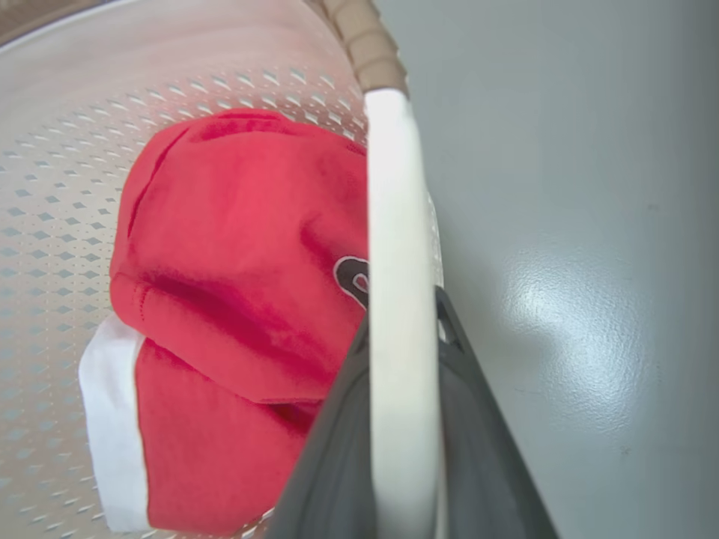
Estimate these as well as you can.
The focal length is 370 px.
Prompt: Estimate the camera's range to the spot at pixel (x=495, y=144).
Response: 203 millimeters

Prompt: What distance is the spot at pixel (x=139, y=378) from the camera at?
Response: 168 millimeters

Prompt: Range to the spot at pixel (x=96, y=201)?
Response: 232 millimeters

